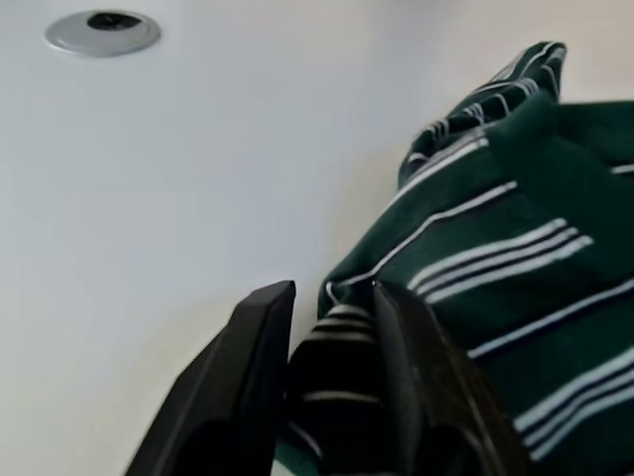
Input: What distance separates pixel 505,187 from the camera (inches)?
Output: 4.2 inches
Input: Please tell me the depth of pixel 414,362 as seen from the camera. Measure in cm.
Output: 6.2 centimetres
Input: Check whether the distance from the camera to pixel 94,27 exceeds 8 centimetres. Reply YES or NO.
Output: YES
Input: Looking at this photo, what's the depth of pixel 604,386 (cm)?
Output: 8.5 centimetres
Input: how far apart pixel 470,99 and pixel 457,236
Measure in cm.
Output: 8.0 centimetres
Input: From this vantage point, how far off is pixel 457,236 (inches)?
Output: 4.0 inches
